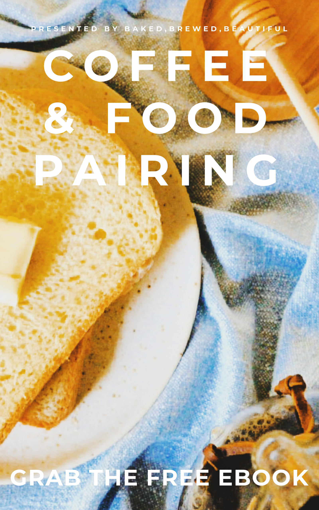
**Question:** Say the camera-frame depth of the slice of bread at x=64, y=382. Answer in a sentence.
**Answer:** It's roughly 0.335 m from the lens.

